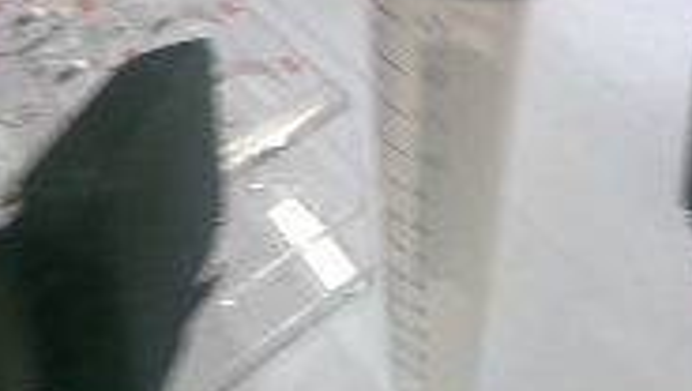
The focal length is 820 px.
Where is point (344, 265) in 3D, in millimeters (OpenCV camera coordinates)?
(0, 18, 224)

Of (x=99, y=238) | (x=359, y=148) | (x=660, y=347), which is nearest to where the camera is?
(x=99, y=238)

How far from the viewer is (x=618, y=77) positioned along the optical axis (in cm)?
25.3

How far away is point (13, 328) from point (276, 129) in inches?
3.47

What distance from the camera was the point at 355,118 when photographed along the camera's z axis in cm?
25.5

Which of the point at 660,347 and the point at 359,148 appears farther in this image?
the point at 359,148

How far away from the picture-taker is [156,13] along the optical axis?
7.35 inches

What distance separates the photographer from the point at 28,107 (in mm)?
174

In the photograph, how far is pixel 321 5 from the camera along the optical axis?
287 mm

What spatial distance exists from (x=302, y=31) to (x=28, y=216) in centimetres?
20.4

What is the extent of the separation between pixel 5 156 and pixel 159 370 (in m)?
0.086

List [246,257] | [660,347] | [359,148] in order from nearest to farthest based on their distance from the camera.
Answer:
[660,347], [246,257], [359,148]

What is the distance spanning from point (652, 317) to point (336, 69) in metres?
0.125

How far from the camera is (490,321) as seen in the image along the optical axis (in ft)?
0.689

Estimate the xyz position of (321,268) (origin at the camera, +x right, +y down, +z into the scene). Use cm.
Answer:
(-0.6, 1.9, 22.4)

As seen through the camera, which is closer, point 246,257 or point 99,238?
point 99,238

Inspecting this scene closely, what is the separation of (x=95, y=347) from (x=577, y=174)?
0.560 feet

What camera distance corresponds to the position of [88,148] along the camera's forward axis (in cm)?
9.5

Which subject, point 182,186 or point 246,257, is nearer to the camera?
point 182,186

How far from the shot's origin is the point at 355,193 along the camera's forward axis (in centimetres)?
23.8

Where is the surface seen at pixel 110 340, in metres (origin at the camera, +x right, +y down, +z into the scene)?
(-0.025, 0.015, 0.092)

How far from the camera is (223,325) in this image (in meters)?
0.216

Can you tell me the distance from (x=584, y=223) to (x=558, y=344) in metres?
0.037
